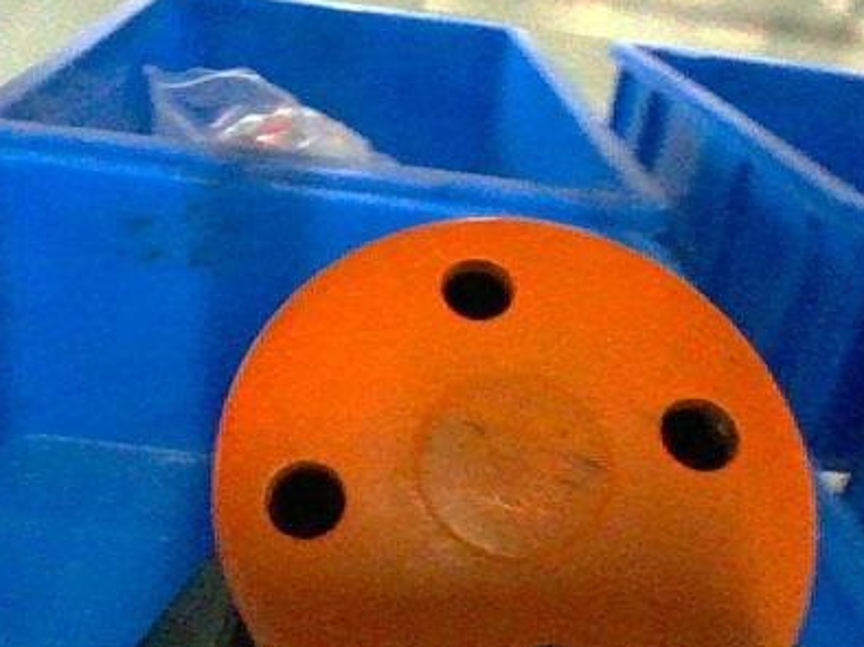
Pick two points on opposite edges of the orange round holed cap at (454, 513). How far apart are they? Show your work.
Actual span ≈ 4.4 cm
Endpoints: (216, 513), (812, 513)
Apparent span = 812 - 216 = 596 px
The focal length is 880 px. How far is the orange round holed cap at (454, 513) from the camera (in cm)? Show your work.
Depth = focal length * actual span / apparent span = 880 * 4.4 / 596 = 6.5 cm
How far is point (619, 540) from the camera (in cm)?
6.4
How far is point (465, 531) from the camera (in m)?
0.065
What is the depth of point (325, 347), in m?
0.069
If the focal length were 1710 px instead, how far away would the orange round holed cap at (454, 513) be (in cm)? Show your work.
Depth = focal length * actual span / apparent span = 1710 * 4.4 / 596 = 12.6 cm
